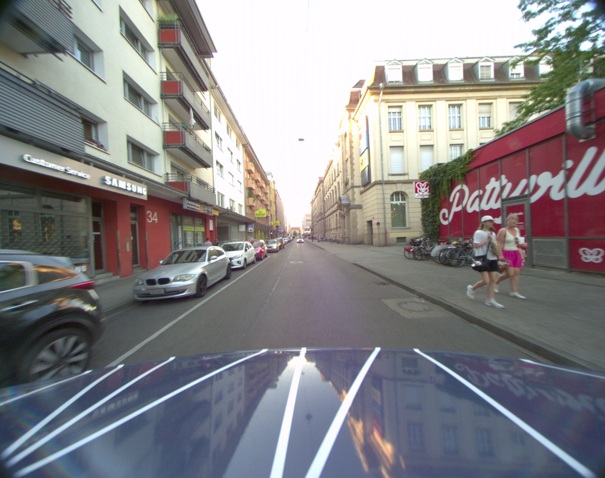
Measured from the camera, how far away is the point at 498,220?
8.81 m

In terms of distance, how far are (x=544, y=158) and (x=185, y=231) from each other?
57.6 ft

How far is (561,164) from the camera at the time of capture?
21.8ft

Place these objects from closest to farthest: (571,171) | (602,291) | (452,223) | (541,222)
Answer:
(602,291), (571,171), (541,222), (452,223)

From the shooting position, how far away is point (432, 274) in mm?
8278

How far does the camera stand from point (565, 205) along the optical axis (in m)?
6.56

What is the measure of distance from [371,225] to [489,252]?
24.6 metres

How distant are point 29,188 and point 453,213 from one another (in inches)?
641

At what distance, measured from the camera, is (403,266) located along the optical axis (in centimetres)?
1039

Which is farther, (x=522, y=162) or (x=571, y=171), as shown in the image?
(x=522, y=162)

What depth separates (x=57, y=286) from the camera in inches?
103

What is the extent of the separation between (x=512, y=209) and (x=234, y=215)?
66.9 ft

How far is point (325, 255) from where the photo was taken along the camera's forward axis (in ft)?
59.5

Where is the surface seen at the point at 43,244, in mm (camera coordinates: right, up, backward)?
(-27515, -621, -23459)

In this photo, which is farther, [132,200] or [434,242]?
[434,242]

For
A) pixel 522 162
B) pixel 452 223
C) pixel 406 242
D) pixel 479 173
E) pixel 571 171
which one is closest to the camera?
pixel 571 171

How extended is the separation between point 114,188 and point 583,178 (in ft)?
47.1

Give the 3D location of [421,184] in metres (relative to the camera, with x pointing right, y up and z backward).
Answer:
(6.95, 3.19, -12.74)

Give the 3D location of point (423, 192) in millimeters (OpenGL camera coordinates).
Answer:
(7103, 2702, -12776)

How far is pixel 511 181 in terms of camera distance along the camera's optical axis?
26.8 feet

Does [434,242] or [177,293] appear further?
[434,242]

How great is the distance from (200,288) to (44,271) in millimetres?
3732

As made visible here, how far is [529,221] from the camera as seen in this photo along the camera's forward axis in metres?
7.62
